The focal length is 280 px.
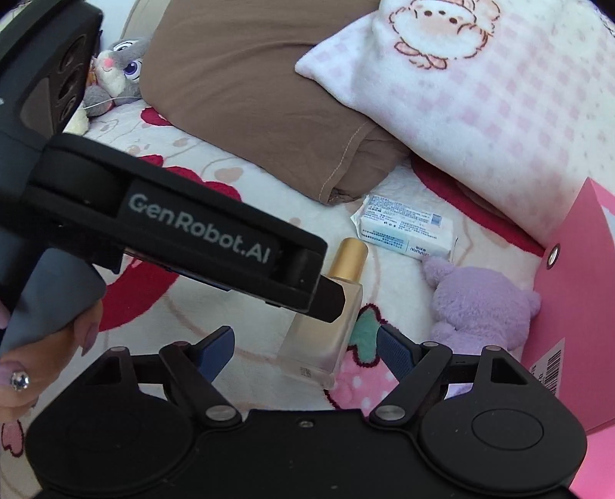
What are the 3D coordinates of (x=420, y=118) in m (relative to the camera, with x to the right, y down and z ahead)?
(0.101, -0.129, 0.213)

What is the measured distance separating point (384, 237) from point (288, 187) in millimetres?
118

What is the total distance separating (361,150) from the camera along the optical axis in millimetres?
264

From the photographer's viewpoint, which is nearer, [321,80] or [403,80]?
[403,80]

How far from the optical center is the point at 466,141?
0.206 meters

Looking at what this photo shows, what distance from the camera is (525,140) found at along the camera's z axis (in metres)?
0.184

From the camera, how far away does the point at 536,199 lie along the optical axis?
0.201 metres

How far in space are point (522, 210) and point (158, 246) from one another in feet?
0.968

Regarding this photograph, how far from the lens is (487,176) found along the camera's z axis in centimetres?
21.8

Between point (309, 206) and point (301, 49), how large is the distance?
0.199m

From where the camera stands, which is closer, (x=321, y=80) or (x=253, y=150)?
(x=321, y=80)

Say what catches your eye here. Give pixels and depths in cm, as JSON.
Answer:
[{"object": "grey rabbit plush", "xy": [119, 69], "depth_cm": 46.2}, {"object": "bottle", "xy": [321, 342], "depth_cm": 15.9}]

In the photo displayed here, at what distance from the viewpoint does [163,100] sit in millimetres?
426

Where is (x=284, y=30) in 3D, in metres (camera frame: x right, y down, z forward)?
(-0.027, -0.307, 0.279)

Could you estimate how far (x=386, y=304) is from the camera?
198mm

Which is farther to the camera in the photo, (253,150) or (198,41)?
(198,41)

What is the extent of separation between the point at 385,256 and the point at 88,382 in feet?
0.703

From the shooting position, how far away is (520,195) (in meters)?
0.210
